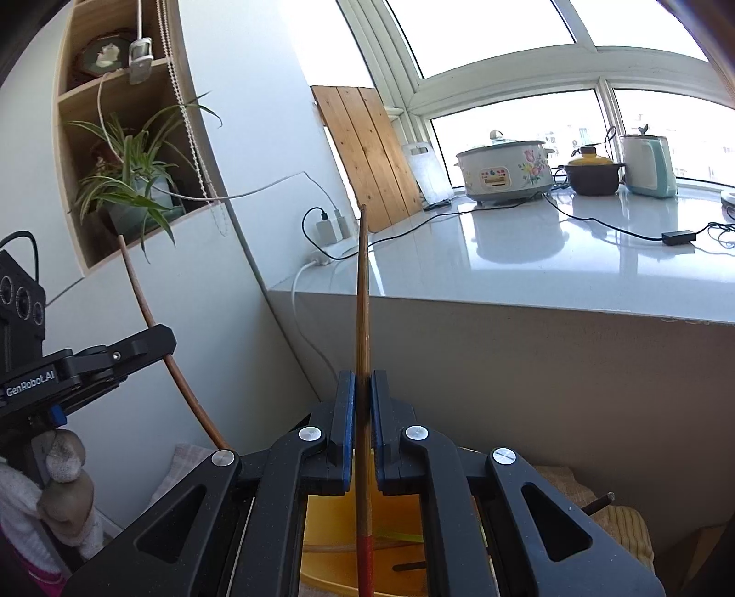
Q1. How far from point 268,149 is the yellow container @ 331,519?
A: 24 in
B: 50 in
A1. A

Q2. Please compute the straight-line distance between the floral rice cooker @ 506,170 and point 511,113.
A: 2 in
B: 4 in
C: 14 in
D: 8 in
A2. C

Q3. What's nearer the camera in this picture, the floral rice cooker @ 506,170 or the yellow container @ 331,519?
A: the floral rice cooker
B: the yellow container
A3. B

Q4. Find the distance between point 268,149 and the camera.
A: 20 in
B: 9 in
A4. A

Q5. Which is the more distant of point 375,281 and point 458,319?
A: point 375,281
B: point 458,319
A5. A

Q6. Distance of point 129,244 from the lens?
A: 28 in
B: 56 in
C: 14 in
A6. C

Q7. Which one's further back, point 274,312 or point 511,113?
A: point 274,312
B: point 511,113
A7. B

